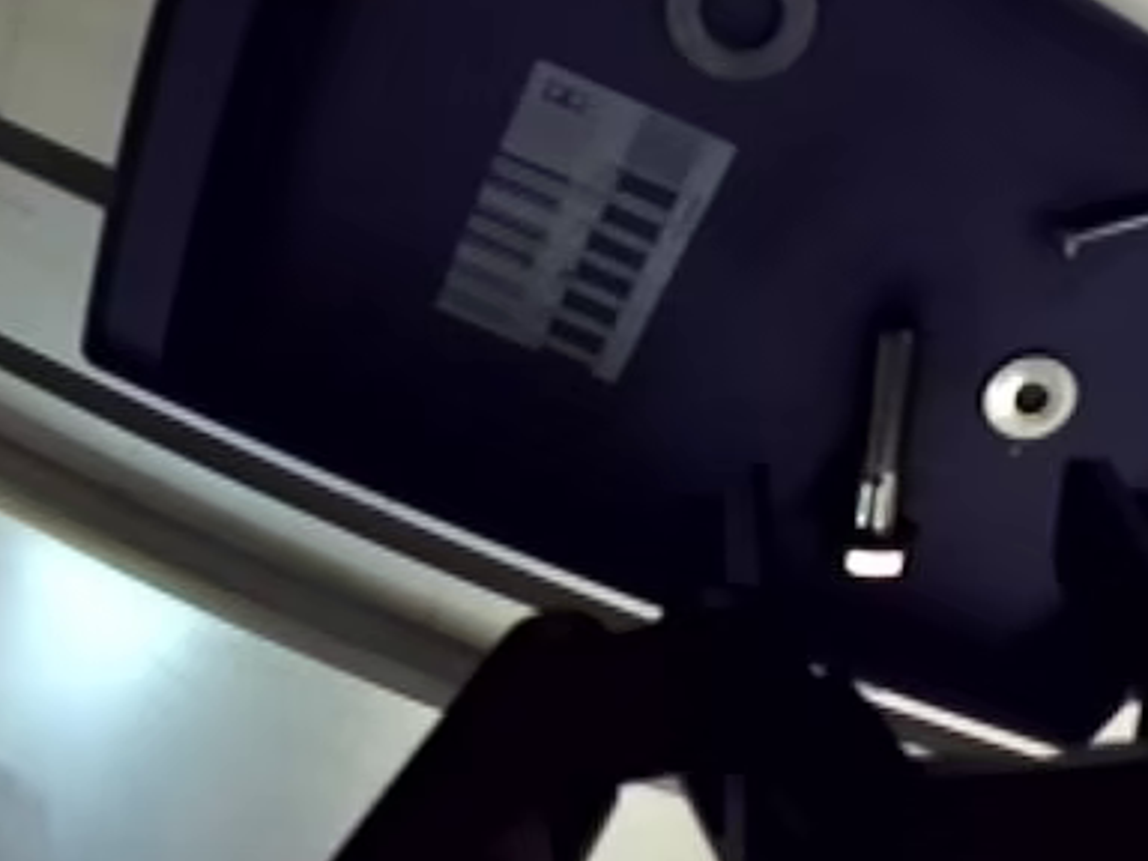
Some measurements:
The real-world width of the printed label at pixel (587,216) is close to 0.035 metres.
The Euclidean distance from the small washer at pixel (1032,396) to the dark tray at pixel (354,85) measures 0.133 metres.
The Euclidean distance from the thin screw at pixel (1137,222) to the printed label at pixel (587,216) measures 0.094 metres.
